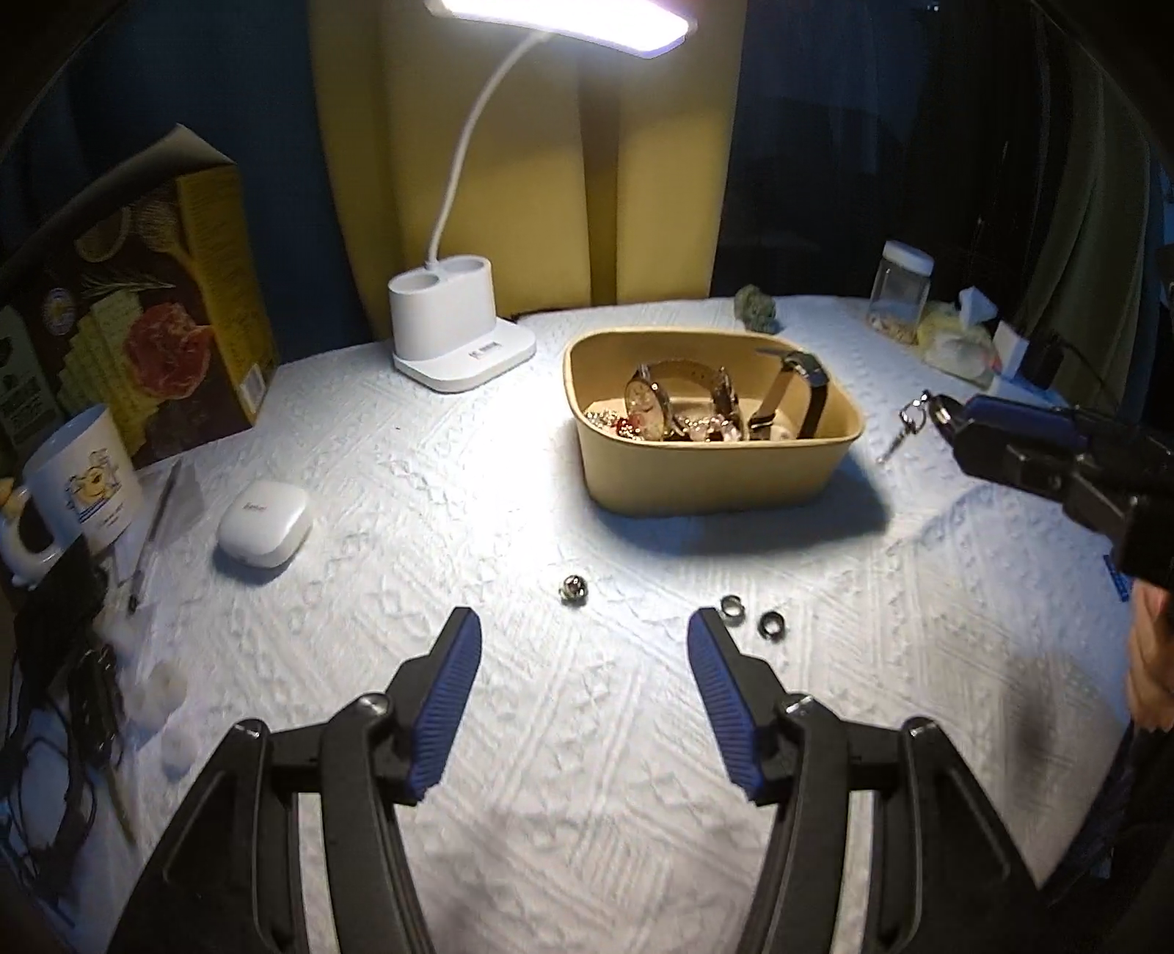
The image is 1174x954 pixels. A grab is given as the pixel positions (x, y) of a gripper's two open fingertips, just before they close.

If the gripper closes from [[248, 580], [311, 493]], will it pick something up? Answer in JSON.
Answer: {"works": true}

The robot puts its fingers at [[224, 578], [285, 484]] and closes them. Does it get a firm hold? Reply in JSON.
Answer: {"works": true}

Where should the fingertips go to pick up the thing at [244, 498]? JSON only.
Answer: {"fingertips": [[234, 592], [295, 478]]}

